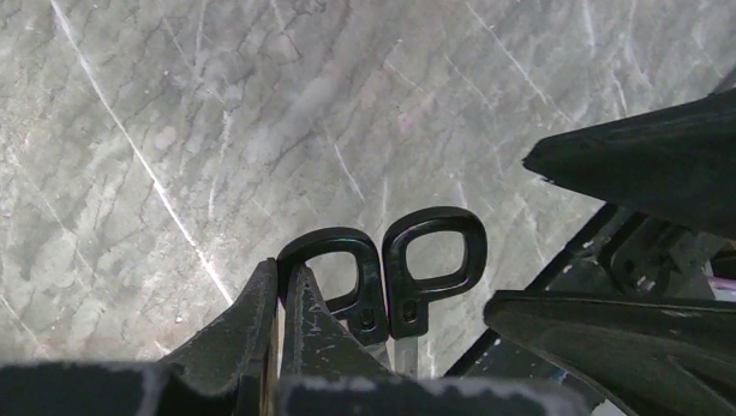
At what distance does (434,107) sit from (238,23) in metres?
0.097

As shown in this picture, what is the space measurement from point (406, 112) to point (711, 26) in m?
0.186

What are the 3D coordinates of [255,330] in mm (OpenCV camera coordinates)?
(-20, 22, 92)

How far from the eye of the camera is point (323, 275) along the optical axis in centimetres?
25.1

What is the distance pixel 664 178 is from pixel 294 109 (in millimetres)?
136

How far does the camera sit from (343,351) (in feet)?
0.274

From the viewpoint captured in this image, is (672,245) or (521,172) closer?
(521,172)

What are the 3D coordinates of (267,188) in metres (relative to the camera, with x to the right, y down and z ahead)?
(-0.045, -0.008, 0.225)

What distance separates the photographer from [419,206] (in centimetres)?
26.1

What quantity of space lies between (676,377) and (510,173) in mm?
171

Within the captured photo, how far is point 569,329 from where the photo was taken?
118 mm

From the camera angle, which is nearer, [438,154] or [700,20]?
[438,154]

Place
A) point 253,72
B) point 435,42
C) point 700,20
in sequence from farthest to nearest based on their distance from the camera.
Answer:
point 700,20, point 435,42, point 253,72

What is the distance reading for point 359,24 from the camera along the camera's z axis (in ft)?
0.718

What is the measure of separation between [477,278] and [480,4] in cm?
13.8

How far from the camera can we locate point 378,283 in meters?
0.153

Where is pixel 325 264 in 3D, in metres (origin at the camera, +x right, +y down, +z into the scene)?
(-0.021, 0.027, 0.250)

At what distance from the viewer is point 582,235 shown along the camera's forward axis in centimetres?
31.5

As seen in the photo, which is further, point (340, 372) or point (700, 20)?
point (700, 20)

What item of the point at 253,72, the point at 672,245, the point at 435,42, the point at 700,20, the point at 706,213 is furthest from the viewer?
the point at 672,245

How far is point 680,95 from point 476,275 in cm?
22.1

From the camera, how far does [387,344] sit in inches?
6.63

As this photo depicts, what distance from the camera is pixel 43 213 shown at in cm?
19.0
